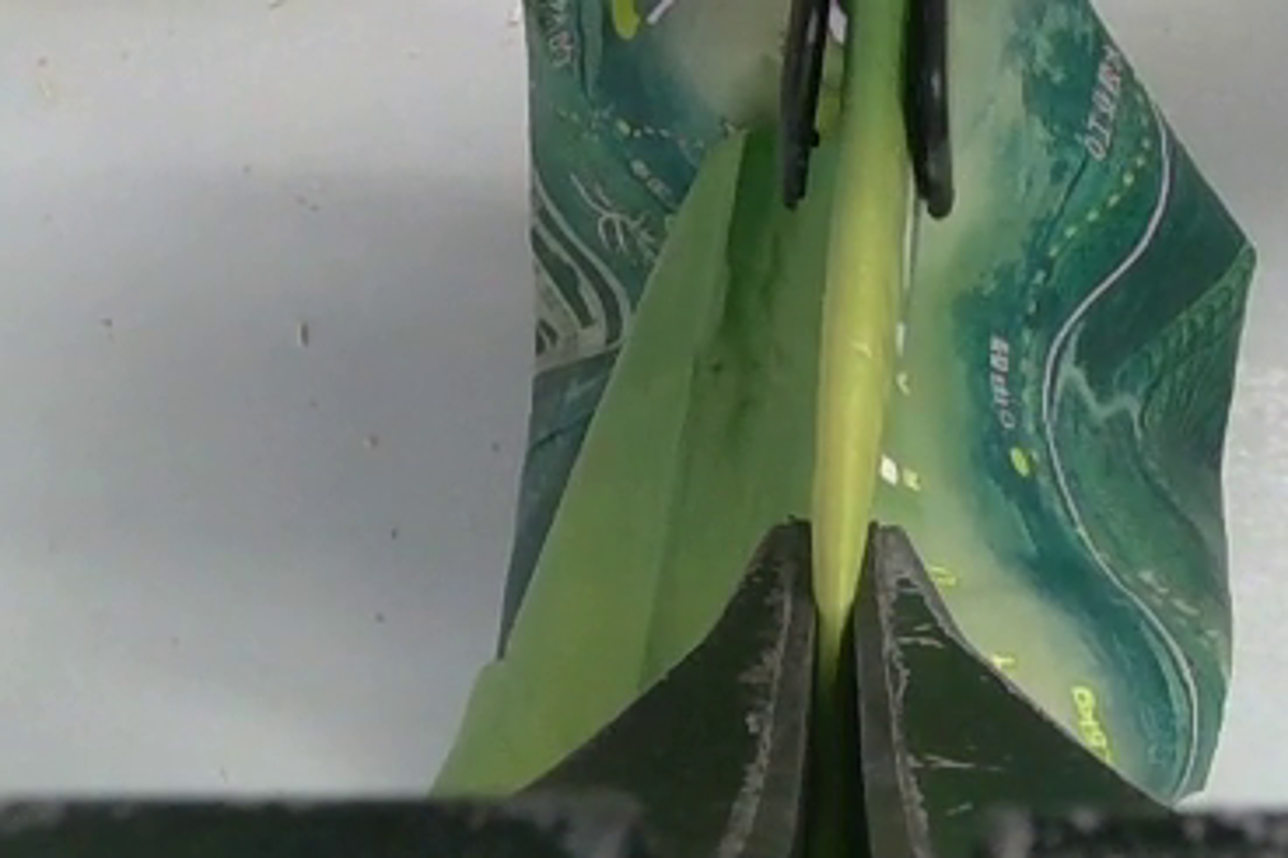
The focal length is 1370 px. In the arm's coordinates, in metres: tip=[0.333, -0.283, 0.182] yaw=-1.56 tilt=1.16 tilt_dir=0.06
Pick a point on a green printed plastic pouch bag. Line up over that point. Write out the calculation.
Green printed plastic pouch bag: at (1069, 330)
Where the gripper would land: (835, 530)
Offset right in the picture: about 0.029 m
Offset up in the picture: about 0.045 m
Picture right, in the arm's axes = (cos(yaw), sin(yaw)) = (cos(-1.56), sin(-1.56)) = (0.011, -1.000)
Picture up, in the arm's axes = (-sin(yaw), cos(yaw)) = (1.000, 0.011)
Move = offset right * picture right + offset up * picture up = 0.029 * (0.011, -1.000) + 0.045 * (1.000, 0.011) = (0.045, -0.029) m
New position = tip + move = (0.333, -0.283) + (0.045, -0.029) = (0.378, -0.312) m
Length of the move = sqrt(0.045^2 + (-0.029)^2) = 0.054 m
Lined up already (within 0.02 m)? 0.054 >= 0.02, so no
